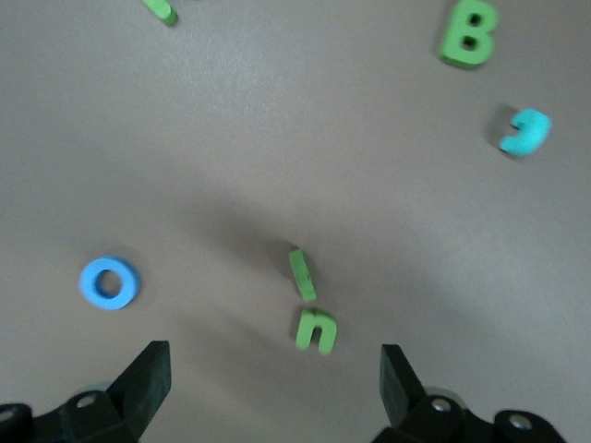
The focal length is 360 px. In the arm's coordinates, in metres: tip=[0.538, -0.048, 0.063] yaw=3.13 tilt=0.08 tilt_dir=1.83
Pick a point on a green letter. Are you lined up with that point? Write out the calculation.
Green letter: at (468, 43)
Where the gripper would land: (280, 303)
Offset right in the picture ≈ 0.113 m
Offset up in the picture ≈ 0.156 m
Picture right, in the arm's axes = (cos(yaw), sin(yaw)) = (cos(3.13), sin(3.13)) = (-1.000, 0.012)
Picture up, in the arm's axes = (-sin(yaw), cos(yaw)) = (-0.012, -1.000)
Move = offset right * picture right + offset up * picture up = 0.113 * (-1.000, 0.012) + 0.156 * (-0.012, -1.000) = (-0.115, -0.155) m
Goal = tip + move = (0.538, -0.048) + (-0.115, -0.155) = (0.423, -0.203) m
Distance to move = sqrt((-0.115)^2 + (-0.155)^2) = 0.193 m
Lined up (within 0.02 m)? 0.193 >= 0.02, so no
